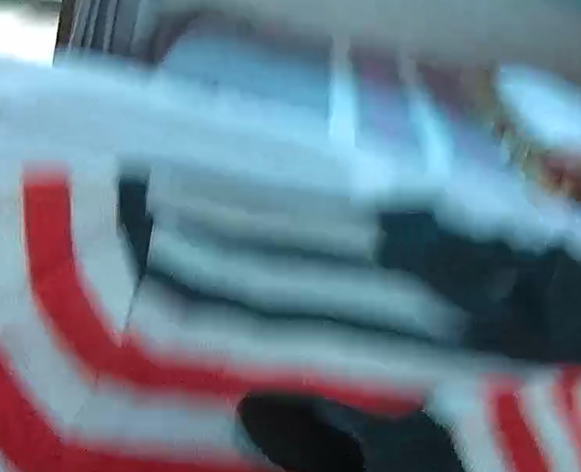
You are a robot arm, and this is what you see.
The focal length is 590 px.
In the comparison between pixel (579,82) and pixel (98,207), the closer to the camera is pixel (98,207).
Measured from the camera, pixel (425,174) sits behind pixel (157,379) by 0.162 metres.
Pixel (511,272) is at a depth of 0.281 metres.
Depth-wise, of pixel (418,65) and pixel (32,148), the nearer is pixel (32,148).
